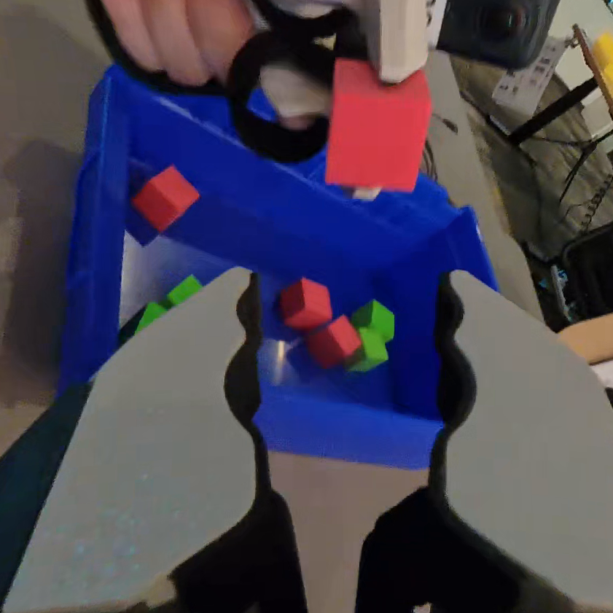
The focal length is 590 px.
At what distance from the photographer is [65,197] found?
352 mm

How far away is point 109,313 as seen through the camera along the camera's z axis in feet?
0.90

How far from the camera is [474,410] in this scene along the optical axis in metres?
0.09

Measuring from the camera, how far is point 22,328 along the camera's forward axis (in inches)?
11.81

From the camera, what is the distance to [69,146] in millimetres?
373

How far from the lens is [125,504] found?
0.07 m

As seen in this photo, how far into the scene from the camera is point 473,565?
68 mm
